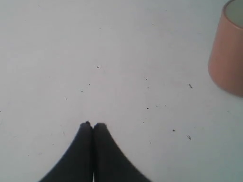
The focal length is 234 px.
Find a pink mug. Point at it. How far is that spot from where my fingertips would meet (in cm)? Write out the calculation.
Where the fingertips would meet: at (92, 140), depth: about 12.0 cm
Pink mug: at (228, 61), depth: about 25.2 cm
Forward = object depth - fingertip depth = 25.2 - 12.0 = 13.2 cm
Right of the fingertips: about 14.6 cm
Down from the fingertips: about -4.9 cm
Distance = sqrt(forward^2 + right^2 + down^2) = sqrt(13.2^2 + 14.6^2 + (-4.9)^2) = 20.3 cm
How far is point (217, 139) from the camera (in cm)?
23.5
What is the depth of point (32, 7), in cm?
57.1
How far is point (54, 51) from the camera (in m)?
0.408
